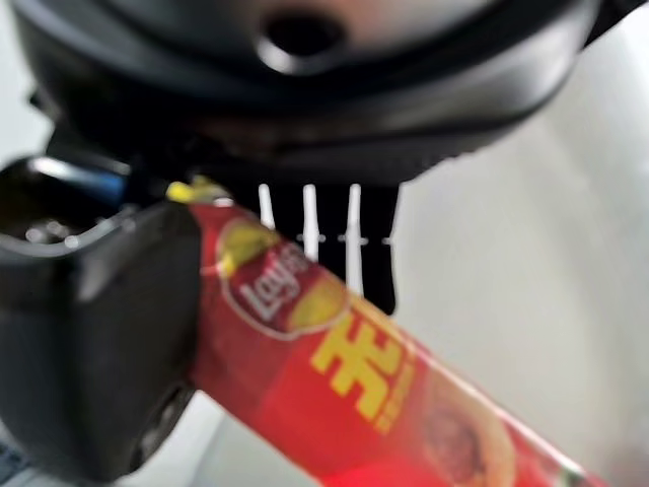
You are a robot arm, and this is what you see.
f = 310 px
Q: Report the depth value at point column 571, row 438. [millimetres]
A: 175 mm
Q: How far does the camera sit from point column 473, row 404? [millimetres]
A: 101 mm
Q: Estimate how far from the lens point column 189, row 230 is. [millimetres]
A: 78 mm
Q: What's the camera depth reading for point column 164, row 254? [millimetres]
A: 71 mm
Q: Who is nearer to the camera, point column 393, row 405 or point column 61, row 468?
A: Point column 61, row 468
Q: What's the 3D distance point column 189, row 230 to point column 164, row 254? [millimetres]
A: 9 mm
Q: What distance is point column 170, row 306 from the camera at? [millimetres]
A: 76 mm
